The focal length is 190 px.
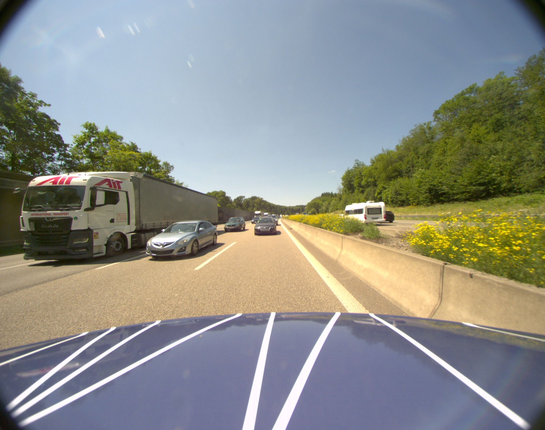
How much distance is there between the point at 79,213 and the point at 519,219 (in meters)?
31.5

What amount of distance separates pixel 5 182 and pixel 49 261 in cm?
965

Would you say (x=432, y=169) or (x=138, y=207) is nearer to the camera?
(x=138, y=207)

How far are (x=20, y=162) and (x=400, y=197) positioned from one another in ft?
194

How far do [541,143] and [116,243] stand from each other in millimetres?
42406

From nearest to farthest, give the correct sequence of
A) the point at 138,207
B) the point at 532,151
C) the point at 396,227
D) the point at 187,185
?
the point at 138,207 → the point at 396,227 → the point at 532,151 → the point at 187,185

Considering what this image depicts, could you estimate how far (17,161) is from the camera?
19.2 m

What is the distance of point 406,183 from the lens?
41.7 metres

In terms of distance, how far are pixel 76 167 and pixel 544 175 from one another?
177 ft

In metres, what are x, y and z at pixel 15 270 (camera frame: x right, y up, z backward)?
(-9.38, -1.96, -6.97)

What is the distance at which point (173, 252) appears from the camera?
7058 millimetres

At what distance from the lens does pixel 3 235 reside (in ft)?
36.4

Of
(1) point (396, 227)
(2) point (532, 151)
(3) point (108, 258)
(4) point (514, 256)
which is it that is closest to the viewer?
(4) point (514, 256)

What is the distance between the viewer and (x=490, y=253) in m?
2.31

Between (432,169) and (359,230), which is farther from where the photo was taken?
(432,169)

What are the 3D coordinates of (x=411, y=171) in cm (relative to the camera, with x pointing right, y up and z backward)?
(3675, 1205, -5091)

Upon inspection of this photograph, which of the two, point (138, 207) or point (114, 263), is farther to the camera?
point (138, 207)

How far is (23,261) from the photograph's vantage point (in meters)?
8.81

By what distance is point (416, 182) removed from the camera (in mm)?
38907

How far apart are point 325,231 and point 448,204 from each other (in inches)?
1377

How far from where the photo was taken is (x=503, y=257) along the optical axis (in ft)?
6.64

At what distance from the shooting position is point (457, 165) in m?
31.6

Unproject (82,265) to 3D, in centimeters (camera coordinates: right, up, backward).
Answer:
(-747, -189, -750)
